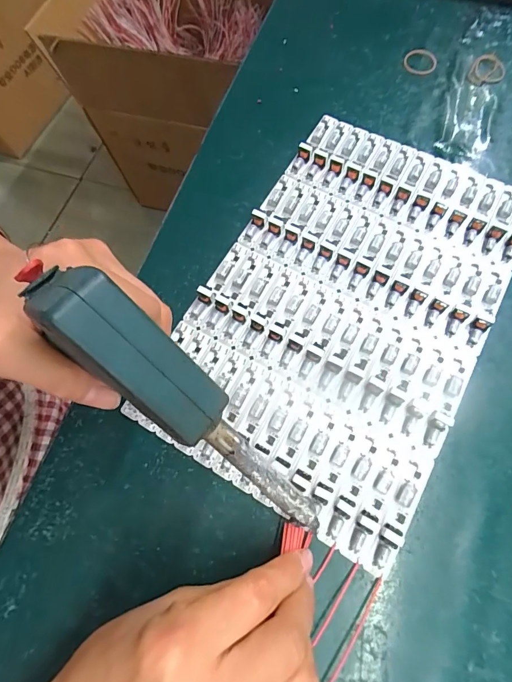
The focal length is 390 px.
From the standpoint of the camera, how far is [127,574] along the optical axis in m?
0.244

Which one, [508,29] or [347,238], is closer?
[347,238]

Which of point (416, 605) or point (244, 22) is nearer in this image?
point (416, 605)

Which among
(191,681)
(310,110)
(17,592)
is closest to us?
(191,681)

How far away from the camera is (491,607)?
0.719ft

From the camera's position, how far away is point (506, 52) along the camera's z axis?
1.137 ft

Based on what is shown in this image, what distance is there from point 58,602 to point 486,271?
351 mm

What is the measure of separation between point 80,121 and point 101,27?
0.510 metres

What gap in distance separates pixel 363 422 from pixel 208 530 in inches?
4.61

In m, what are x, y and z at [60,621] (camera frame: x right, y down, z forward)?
(-0.110, 0.159, 0.240)

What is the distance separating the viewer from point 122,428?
272 mm

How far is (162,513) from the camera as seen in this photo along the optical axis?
253mm

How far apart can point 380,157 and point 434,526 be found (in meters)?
0.280

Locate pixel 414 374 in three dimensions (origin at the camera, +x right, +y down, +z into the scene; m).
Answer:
(0.107, 0.022, 0.259)

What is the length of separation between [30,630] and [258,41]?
520 millimetres

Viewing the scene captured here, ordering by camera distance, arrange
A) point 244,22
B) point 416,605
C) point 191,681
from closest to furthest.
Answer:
point 191,681 → point 416,605 → point 244,22

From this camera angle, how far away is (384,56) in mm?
359

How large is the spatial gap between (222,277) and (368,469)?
0.167 meters

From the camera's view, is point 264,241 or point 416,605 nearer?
point 416,605

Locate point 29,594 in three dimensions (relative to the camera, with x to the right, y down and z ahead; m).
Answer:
(-0.131, 0.147, 0.246)

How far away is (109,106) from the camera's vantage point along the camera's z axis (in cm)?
84.0

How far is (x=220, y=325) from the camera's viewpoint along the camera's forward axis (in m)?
0.285

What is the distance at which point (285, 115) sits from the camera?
34.6 cm
